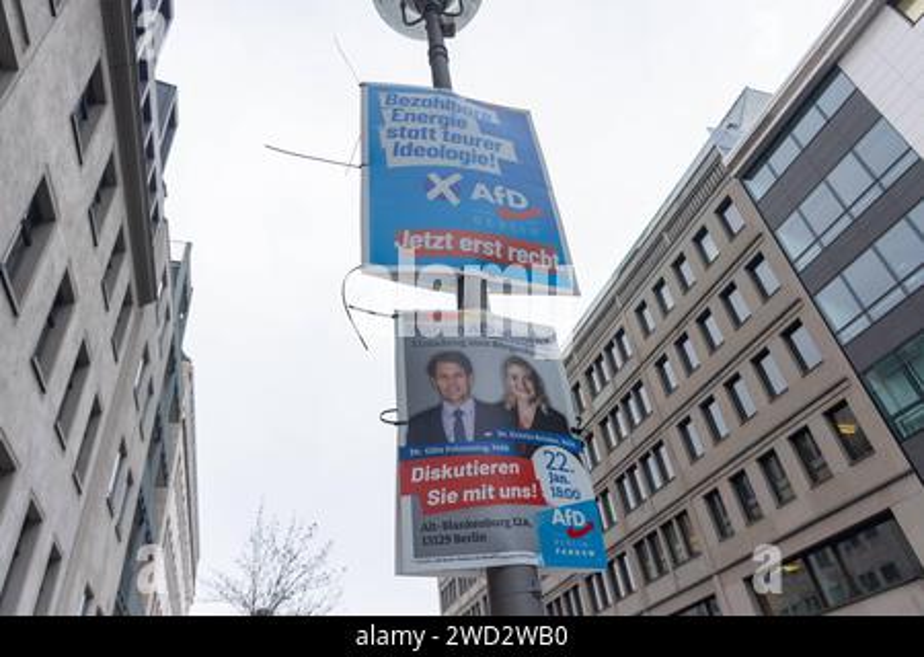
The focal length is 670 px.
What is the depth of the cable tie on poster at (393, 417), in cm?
402.7
